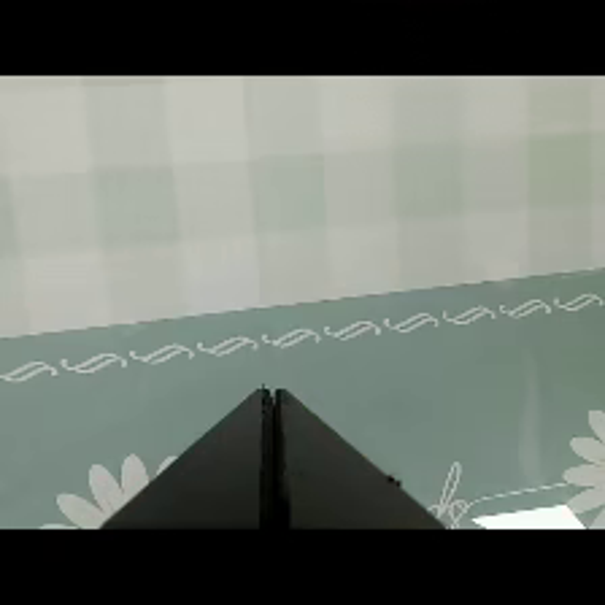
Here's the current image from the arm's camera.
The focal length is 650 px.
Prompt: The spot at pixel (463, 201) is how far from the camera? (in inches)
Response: It's roughly 14.4 in from the lens.

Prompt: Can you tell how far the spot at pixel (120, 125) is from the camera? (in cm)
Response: The camera is 32.5 cm from the spot at pixel (120, 125).

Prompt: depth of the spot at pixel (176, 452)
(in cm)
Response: 36.0 cm, roughly.

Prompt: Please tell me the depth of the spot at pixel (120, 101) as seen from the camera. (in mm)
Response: The camera is 323 mm from the spot at pixel (120, 101).

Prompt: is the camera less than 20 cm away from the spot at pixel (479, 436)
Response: No.

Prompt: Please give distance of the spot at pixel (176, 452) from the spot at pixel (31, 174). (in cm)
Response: ~16.5 cm

